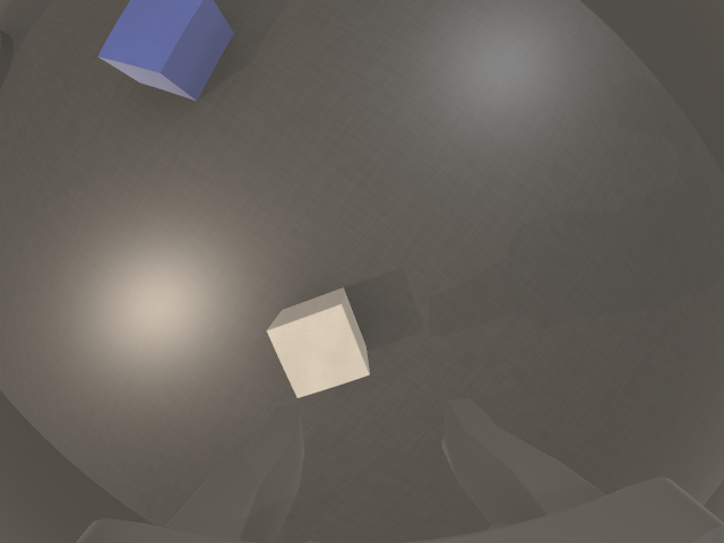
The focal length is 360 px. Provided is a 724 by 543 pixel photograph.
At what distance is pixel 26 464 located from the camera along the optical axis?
928 mm

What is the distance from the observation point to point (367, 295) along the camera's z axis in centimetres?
21.2

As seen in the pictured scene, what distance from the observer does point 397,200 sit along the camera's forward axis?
205 mm

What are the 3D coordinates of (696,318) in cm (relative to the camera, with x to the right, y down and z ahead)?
(31.0, 4.3, 22.6)

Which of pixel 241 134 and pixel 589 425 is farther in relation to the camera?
pixel 589 425

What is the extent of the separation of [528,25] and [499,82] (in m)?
0.06

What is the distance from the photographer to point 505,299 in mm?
215

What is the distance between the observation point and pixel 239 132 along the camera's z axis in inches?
7.70

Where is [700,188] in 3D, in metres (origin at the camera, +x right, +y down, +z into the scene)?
(0.302, -0.073, 0.210)

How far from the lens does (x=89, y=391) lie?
215 millimetres

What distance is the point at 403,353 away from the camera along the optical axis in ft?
0.71

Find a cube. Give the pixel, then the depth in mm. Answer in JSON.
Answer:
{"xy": [169, 43], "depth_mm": 138}

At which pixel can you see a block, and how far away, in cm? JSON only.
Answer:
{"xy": [319, 344], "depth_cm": 17.0}

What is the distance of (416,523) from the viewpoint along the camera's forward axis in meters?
0.24

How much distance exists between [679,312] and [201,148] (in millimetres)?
393

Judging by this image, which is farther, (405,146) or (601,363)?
(601,363)

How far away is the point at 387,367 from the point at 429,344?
30 mm
